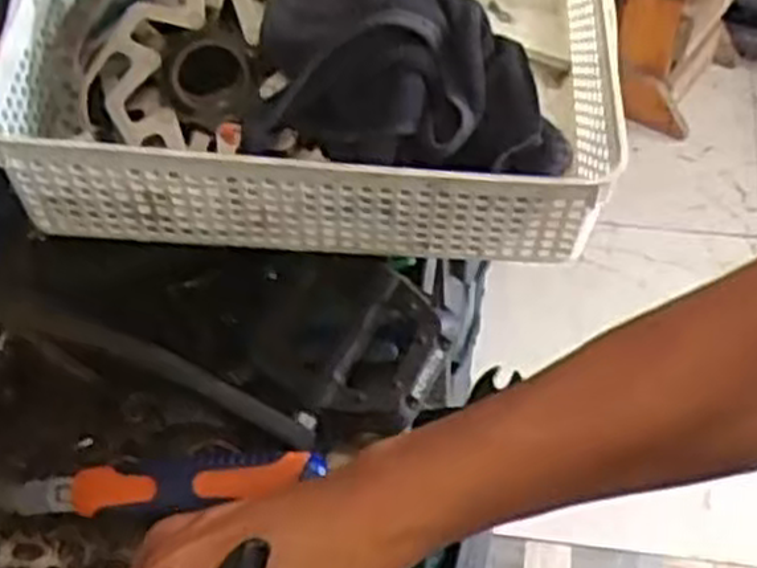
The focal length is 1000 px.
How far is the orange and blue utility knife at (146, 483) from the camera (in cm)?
56.8
